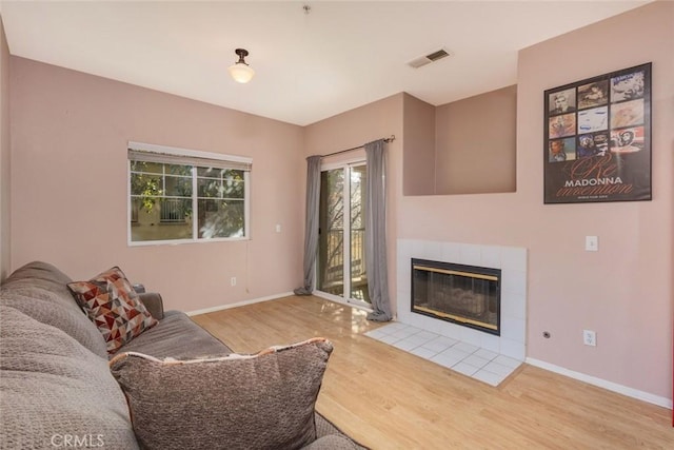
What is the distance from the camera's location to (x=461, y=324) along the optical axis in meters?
3.24

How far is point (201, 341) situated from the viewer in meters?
2.01

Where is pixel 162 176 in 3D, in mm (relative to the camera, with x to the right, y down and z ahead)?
(-2138, -594, 3805)

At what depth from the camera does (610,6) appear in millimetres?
2203

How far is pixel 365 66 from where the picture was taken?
3066 mm

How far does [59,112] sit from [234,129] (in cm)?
182

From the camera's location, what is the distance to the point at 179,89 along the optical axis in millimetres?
3611

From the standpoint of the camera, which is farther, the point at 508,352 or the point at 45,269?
the point at 508,352

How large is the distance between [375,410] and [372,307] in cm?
189

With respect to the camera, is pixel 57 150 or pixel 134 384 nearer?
pixel 134 384

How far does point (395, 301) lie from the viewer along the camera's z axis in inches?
152

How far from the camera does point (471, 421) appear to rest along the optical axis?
6.52ft

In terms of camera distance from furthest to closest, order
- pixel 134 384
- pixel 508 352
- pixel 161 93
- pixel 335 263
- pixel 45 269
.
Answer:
1. pixel 335 263
2. pixel 161 93
3. pixel 508 352
4. pixel 45 269
5. pixel 134 384

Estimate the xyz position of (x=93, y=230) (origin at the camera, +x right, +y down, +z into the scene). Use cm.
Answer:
(-259, 6, 330)

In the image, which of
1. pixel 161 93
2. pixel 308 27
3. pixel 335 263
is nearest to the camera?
pixel 308 27

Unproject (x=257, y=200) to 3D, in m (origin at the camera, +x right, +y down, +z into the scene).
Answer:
(-1.18, -0.36, 4.60)

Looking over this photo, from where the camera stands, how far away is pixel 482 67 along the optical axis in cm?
310

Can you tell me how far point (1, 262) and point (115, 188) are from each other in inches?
50.1

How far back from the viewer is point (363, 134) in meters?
4.17

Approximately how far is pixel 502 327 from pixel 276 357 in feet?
9.13

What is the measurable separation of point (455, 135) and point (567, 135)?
1605 mm

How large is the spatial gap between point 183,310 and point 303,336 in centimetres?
171

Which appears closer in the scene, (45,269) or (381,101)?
(45,269)
